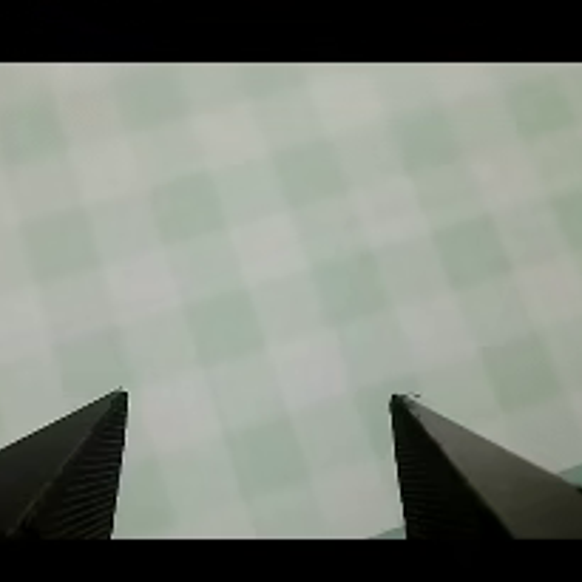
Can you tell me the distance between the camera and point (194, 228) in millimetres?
404

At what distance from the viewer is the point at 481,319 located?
39.9cm

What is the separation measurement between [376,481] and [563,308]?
150 millimetres

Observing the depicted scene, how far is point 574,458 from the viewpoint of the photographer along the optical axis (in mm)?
383

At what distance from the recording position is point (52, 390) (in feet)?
1.22

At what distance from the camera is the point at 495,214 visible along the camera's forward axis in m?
0.42

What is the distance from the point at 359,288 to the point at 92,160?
7.01 inches

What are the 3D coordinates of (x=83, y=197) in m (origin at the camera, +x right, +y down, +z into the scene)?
(-0.124, -0.056, 0.405)

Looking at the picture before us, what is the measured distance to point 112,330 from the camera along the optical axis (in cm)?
38.4

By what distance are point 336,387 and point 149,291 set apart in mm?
121

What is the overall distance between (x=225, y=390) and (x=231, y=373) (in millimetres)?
10

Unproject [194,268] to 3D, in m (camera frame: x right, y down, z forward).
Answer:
(-0.056, -0.013, 0.397)

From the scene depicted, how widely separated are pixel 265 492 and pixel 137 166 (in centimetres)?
20.6

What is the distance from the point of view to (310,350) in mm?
388

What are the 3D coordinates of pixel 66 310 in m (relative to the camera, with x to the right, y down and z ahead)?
(-0.128, 0.011, 0.385)

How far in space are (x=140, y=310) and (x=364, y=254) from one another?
13.5 cm

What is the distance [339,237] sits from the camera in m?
0.41

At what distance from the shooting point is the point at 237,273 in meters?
0.40
